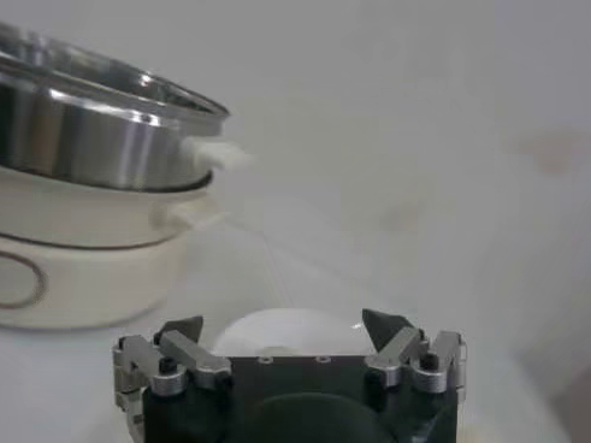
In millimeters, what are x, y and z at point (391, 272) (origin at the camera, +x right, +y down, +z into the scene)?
(163, 87, 691)

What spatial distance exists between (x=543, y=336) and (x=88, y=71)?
0.75 m

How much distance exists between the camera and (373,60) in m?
0.63

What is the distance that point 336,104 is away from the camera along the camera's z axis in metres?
0.65

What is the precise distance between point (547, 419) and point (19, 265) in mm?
785

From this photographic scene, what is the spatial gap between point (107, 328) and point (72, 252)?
0.10 m

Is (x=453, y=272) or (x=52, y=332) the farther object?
(x=453, y=272)

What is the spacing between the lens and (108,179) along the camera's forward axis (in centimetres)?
27.6

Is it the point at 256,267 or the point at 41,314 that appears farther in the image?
the point at 256,267

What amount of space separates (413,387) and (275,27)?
625 mm

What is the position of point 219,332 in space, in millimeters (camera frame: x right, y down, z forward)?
(-84, 123, 435)

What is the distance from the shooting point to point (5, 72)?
0.23 metres

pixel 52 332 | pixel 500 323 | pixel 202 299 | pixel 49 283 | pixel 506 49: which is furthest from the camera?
pixel 500 323

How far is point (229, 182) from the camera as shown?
72.2 cm

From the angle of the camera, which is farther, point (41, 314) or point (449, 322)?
point (449, 322)

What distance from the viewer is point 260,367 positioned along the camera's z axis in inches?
6.25

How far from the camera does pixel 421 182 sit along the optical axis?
65.1cm

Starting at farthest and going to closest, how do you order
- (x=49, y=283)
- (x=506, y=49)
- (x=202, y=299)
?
(x=506, y=49), (x=202, y=299), (x=49, y=283)

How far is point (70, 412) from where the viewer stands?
278mm

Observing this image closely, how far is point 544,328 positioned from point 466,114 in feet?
1.18

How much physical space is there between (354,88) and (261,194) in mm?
235

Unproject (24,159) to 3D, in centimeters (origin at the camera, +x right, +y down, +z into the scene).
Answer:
(-17.8, -4.1, 25.0)

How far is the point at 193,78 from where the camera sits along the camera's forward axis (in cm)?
69.0
